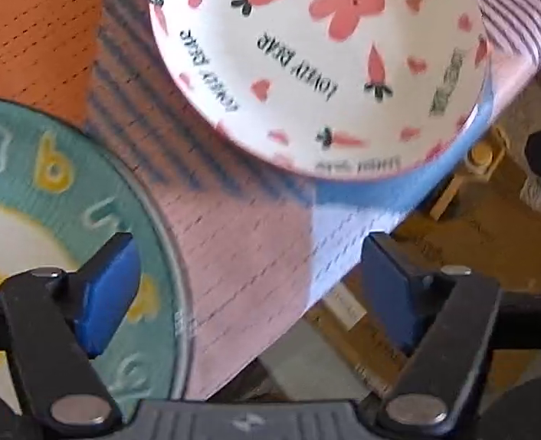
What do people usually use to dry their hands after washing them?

A towel

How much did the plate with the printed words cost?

I can't tell the price of the plate from the photo.

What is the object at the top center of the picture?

A white plate with pink-red designs

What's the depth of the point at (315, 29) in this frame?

About 31.9 cm from the camera.

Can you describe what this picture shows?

A gripper's two fingers are over a cloth with a white decorated plate at the top and a green round item with letters on the left.

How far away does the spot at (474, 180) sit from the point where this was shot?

I'd estimate 90.1 cm.

